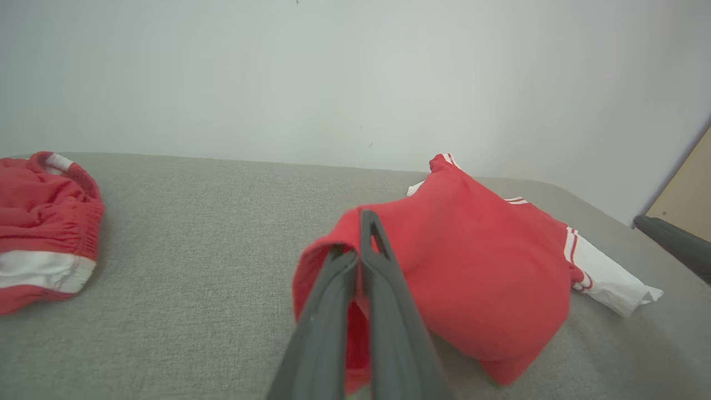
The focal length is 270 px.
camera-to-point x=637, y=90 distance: 76.1 centimeters
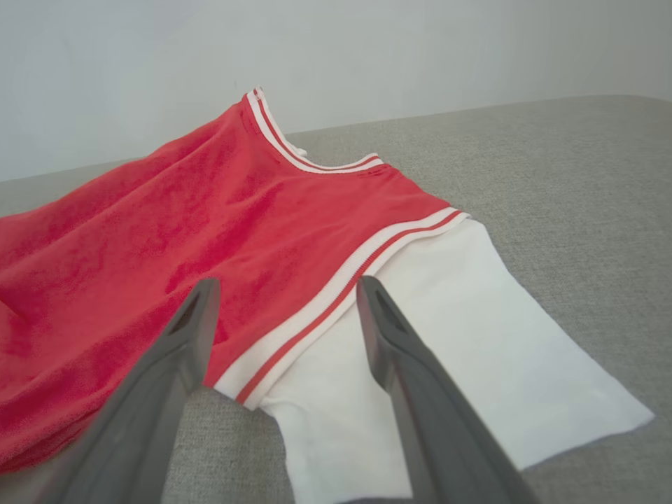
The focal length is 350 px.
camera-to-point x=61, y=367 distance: 13.8 centimeters
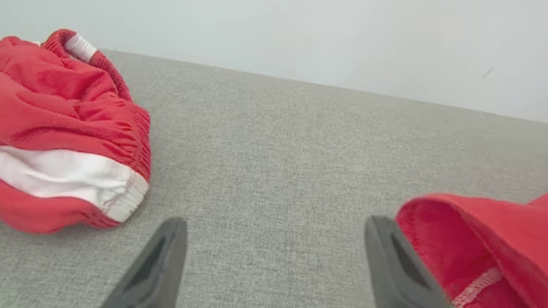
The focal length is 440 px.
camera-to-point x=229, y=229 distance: 22.9 centimeters
